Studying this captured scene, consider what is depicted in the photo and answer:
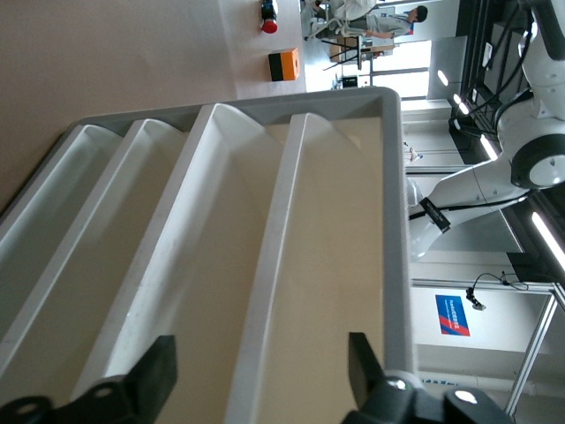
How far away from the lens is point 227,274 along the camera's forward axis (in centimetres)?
25.1

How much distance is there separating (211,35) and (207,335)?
0.533m

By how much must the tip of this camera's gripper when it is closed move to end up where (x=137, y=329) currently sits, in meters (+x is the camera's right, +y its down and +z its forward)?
(-0.064, -0.005, 0.007)

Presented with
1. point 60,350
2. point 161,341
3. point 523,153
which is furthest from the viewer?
point 523,153

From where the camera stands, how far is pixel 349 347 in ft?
0.478

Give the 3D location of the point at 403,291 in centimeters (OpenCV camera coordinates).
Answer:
(5.4, 3.5, 15.8)

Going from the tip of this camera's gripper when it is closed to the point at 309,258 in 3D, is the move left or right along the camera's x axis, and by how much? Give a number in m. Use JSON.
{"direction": "right", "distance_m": 0.026}

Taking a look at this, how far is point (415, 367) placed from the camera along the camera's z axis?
140 millimetres

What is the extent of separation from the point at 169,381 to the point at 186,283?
7.1cm

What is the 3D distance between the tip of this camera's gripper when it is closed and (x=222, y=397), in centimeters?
9.4

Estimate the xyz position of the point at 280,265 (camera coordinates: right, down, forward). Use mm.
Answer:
(-3, 26, 178)

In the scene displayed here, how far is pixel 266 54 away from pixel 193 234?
2.590 ft

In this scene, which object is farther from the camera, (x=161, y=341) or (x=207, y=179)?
(x=207, y=179)

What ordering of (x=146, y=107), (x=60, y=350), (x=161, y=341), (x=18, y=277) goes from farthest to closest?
(x=146, y=107), (x=18, y=277), (x=60, y=350), (x=161, y=341)

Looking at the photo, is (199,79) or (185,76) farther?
(199,79)

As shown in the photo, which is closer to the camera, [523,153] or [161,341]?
[161,341]

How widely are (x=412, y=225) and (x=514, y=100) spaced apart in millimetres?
300

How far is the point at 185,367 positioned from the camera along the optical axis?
0.653 feet

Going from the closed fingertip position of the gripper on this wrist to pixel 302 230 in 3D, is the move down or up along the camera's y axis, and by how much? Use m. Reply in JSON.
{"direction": "up", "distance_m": 0.053}

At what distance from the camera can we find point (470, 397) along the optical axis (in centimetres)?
9.8

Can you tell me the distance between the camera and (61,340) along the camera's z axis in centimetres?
20.4

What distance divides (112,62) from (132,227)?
21.1 centimetres

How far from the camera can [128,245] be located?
0.836ft

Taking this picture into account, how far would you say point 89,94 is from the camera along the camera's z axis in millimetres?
332

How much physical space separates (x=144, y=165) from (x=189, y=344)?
0.149 meters

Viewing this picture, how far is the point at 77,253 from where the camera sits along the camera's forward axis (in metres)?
0.222

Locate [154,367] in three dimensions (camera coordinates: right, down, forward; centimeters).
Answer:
(-5.0, 5.8, 12.9)
